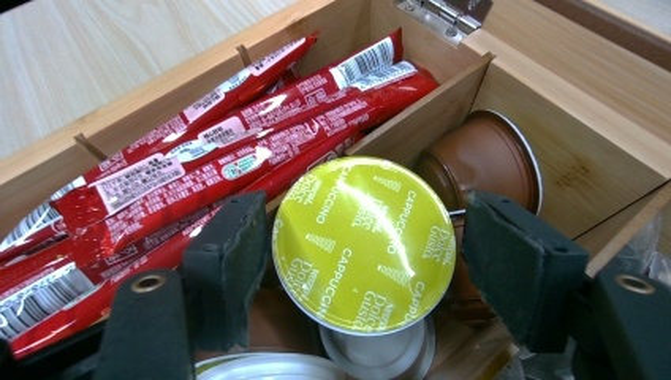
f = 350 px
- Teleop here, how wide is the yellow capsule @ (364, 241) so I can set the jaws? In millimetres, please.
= 47
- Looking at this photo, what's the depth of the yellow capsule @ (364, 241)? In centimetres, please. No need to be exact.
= 10
